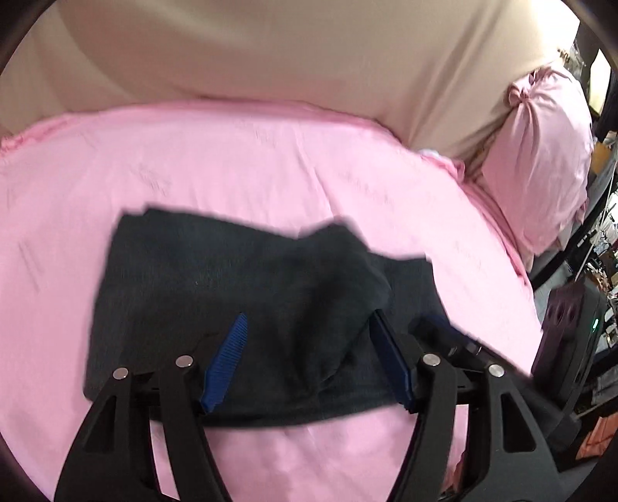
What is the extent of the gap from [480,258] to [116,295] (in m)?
0.537

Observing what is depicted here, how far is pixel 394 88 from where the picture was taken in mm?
405

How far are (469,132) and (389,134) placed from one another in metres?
0.244

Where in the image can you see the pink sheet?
(232, 162)

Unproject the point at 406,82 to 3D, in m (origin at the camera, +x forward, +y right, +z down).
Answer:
(0.386, 0.222, -0.374)

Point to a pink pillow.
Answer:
(541, 155)

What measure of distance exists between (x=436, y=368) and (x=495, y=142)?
0.683m

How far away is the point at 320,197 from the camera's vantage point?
0.328 m

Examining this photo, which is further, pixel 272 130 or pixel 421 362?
pixel 272 130

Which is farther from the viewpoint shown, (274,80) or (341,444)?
(274,80)

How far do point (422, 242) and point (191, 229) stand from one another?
12.31 inches

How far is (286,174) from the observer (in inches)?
13.58

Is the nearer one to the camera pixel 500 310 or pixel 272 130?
pixel 500 310

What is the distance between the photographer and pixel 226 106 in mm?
421

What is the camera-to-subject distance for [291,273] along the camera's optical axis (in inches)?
8.61

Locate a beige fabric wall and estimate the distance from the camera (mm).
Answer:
(270, 50), 294 mm

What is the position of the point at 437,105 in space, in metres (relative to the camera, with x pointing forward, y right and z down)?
(0.420, 0.315, -0.352)

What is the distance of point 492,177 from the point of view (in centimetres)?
45.5

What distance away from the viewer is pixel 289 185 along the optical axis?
33.0 cm

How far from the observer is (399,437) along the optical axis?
5.61 inches
